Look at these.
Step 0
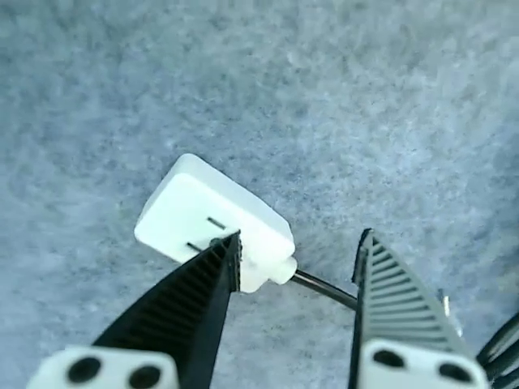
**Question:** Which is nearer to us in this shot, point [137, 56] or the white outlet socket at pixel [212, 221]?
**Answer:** point [137, 56]

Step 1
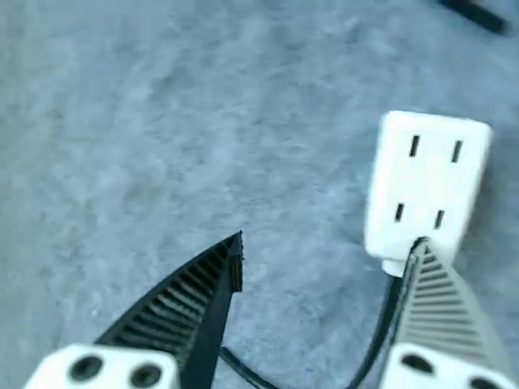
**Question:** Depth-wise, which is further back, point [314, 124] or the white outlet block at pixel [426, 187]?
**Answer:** point [314, 124]

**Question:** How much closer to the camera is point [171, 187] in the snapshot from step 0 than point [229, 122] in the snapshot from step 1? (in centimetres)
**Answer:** 4.3

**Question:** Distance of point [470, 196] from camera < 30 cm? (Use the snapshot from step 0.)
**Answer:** Yes.

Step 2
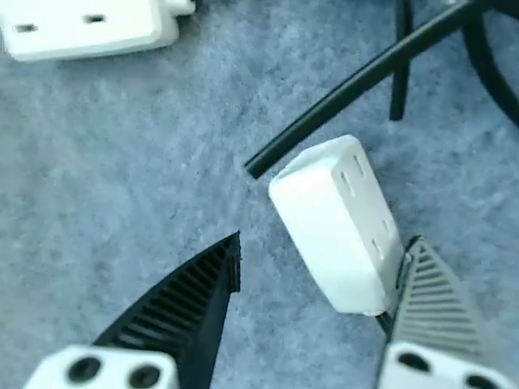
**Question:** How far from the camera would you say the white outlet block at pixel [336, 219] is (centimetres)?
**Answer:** 10.3

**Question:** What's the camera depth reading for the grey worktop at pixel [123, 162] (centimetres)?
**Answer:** 13.9

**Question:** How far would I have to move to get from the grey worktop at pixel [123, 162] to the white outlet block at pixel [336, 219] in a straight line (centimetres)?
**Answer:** 8.4

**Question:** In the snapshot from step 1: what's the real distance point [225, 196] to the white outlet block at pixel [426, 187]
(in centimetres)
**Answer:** 8.4

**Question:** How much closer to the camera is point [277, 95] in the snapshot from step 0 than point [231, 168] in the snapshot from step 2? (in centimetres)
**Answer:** 2.6

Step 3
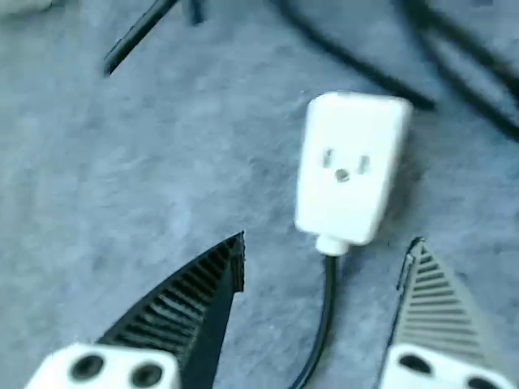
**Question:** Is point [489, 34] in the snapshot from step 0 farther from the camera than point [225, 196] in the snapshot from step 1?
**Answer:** No.

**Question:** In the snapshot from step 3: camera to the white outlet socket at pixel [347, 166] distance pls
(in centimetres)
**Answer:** 12.0

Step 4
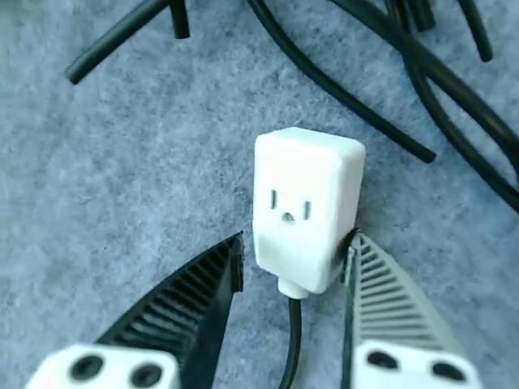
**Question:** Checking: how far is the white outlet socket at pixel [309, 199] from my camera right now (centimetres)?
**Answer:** 10.8

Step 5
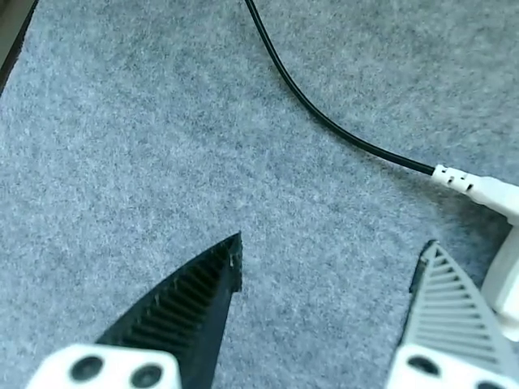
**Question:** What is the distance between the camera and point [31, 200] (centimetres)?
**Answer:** 21.1

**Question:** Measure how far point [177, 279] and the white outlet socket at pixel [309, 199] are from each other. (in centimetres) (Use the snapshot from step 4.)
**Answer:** 4.5

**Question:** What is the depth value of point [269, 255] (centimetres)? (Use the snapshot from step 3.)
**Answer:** 16.4

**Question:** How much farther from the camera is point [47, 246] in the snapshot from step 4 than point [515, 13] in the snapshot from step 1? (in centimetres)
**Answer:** 5.7

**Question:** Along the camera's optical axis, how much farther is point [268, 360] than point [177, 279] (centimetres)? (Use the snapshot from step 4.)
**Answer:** 5.3

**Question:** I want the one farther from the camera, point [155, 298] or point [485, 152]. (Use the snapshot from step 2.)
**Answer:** point [485, 152]

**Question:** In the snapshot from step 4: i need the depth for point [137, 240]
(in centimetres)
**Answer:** 16.0

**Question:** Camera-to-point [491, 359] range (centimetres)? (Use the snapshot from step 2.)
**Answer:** 7.4

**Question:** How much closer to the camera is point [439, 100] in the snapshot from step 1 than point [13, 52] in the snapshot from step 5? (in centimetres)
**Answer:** 10.3

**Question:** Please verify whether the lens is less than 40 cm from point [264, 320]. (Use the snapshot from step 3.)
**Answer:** Yes.

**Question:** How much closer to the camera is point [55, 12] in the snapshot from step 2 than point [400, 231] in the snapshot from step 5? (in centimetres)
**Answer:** 5.5

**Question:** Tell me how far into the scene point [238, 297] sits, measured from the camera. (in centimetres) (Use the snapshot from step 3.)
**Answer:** 17.3

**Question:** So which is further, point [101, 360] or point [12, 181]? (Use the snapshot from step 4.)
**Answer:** point [12, 181]

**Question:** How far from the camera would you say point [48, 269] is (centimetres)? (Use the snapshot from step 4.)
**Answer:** 17.3

